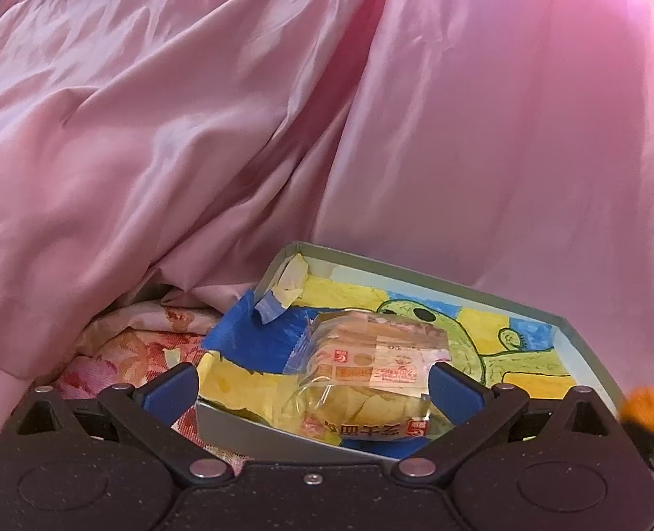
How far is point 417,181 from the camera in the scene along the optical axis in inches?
14.07

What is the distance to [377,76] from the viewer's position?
31.1 centimetres

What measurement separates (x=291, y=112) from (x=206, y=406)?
0.921 ft

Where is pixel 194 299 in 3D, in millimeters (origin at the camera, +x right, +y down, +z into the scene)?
(-103, 26, 263)

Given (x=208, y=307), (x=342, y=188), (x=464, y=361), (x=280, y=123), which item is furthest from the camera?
(x=342, y=188)

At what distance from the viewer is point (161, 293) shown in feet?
0.843

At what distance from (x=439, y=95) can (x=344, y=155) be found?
11.6 cm

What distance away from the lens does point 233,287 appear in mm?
272

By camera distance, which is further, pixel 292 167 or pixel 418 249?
pixel 418 249

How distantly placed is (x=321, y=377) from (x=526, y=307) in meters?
0.307

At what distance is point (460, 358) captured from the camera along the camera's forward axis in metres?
0.306

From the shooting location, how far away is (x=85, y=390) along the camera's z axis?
0.183 m

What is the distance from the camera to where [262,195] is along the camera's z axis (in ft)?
1.062

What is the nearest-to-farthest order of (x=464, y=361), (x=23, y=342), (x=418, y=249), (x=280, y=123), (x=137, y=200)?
(x=23, y=342), (x=137, y=200), (x=464, y=361), (x=280, y=123), (x=418, y=249)

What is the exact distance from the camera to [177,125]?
0.918ft

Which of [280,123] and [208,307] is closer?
[208,307]

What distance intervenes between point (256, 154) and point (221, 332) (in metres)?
0.193

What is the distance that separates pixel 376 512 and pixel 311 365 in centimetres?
15.2

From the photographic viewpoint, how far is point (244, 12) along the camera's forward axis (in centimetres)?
31.9

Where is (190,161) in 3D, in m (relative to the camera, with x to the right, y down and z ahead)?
(-0.104, -0.081, 0.251)

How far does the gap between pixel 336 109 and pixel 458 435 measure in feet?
1.144

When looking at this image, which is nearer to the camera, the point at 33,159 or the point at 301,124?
the point at 33,159

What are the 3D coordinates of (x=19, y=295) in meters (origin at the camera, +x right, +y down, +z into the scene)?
(-0.165, 0.014, 0.138)
